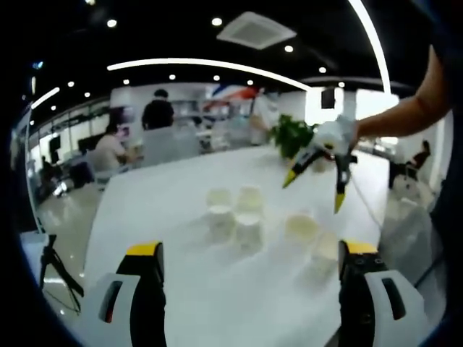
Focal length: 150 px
> the cup at 248,230 how wide
approx. 5.4 centimeters
> Please report the distance between the lens and the cup at 248,230.
approx. 29.4 centimeters
